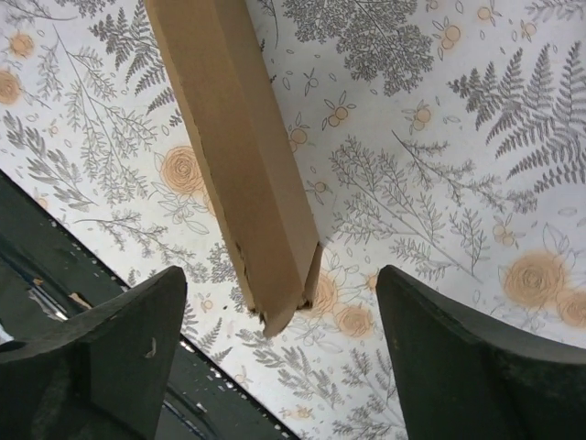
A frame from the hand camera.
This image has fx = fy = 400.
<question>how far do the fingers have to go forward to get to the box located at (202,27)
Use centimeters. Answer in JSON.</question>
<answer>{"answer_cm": 10}</answer>
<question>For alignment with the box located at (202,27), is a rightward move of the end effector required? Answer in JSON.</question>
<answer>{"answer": false}</answer>
